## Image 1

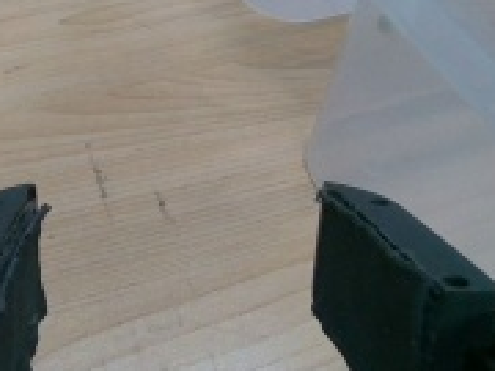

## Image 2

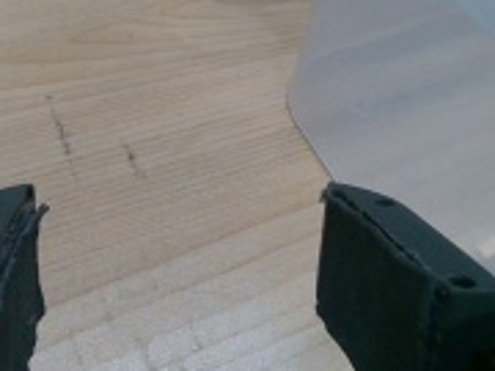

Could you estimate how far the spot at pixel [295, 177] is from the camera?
Roughly 21.9 cm
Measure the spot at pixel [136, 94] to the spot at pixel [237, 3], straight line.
Roughly 6.7 cm
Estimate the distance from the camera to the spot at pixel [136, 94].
Roughly 22.7 cm
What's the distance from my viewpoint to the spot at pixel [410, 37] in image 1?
Roughly 17.3 cm
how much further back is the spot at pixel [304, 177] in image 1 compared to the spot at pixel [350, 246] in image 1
Roughly 15.9 cm
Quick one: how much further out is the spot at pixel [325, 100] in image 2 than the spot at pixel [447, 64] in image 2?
Roughly 5.2 cm
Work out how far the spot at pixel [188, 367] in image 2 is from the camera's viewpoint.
Roughly 17.6 cm
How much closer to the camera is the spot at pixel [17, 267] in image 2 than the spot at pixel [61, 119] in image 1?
17.0 cm
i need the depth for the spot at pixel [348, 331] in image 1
Roughly 9.8 cm
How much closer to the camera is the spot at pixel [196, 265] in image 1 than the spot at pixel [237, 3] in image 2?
3.9 cm
